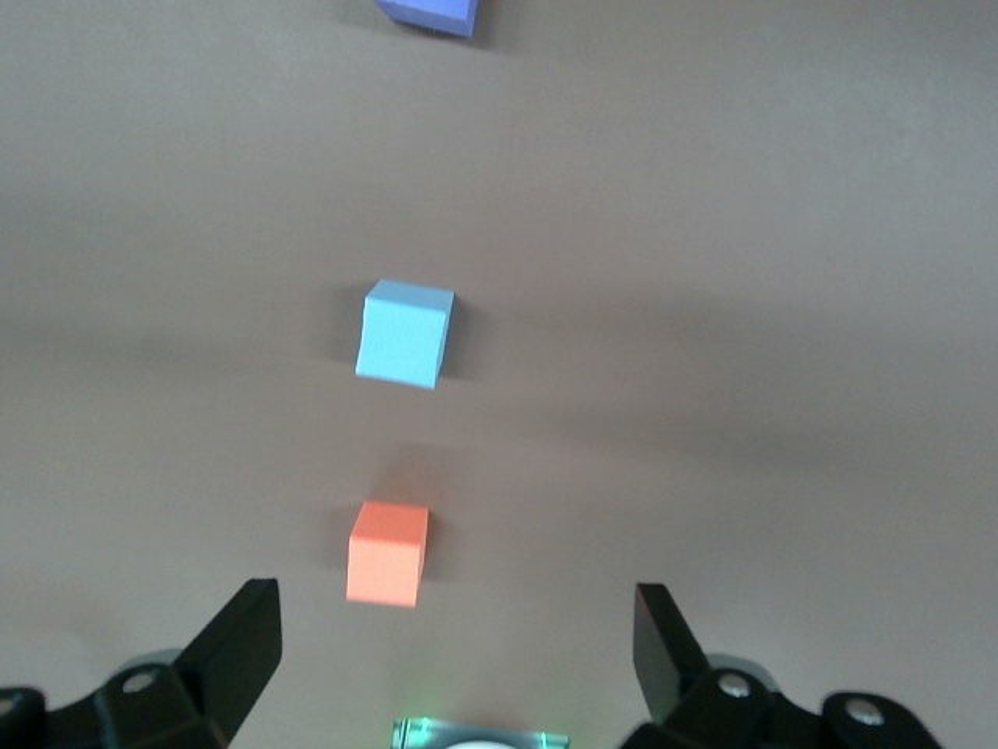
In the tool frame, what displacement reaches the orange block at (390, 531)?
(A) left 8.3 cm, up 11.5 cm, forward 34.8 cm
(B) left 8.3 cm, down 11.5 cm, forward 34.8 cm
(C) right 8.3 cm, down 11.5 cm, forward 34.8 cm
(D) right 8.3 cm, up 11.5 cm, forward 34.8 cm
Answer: (B) left 8.3 cm, down 11.5 cm, forward 34.8 cm
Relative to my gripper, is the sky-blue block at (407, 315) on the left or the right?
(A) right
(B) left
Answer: (B) left
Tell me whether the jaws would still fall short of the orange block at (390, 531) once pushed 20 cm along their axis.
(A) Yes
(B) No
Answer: (A) Yes
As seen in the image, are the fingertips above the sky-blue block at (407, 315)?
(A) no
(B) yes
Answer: (A) no
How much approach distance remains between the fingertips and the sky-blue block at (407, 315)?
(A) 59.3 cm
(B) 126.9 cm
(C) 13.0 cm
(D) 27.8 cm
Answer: (D) 27.8 cm
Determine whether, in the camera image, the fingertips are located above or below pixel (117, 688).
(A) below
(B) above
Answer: (B) above
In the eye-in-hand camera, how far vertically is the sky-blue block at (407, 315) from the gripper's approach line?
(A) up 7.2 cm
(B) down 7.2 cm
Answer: (A) up 7.2 cm
